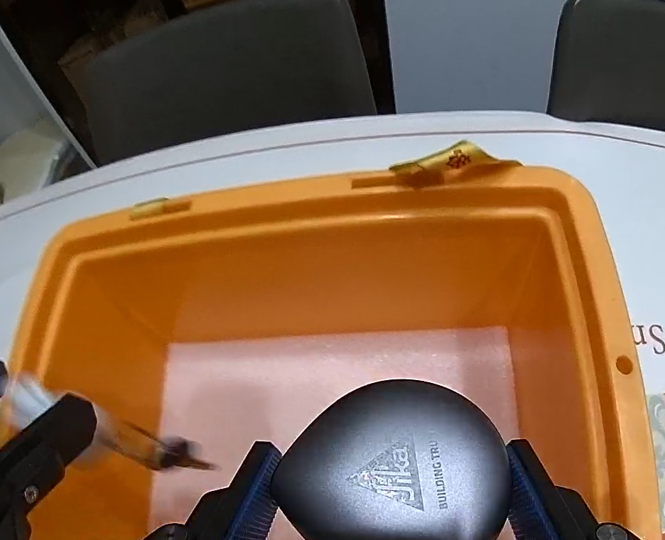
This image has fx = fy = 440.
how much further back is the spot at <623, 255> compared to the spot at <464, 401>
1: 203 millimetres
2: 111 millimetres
1
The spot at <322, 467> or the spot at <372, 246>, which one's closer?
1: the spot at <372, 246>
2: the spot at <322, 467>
2
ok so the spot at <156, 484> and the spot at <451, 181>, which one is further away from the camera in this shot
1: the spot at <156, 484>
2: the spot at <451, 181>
1
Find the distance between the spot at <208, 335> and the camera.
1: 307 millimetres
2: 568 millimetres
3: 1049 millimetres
1
